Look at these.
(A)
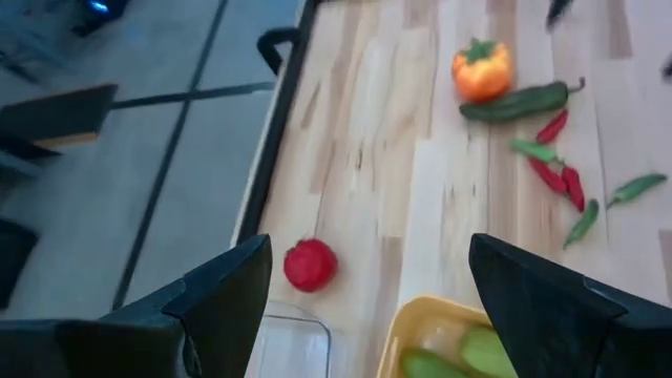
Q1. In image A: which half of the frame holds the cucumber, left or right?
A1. right

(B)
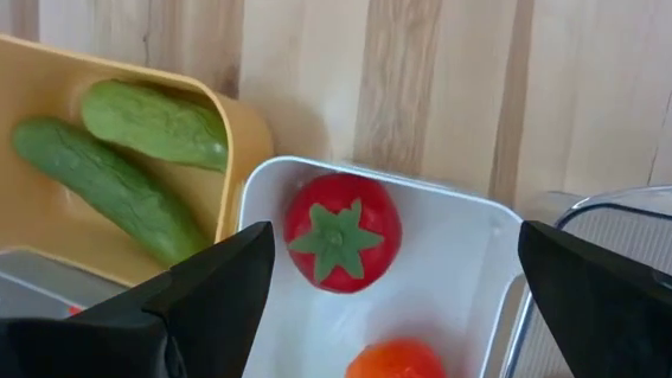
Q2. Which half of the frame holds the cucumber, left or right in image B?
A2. left

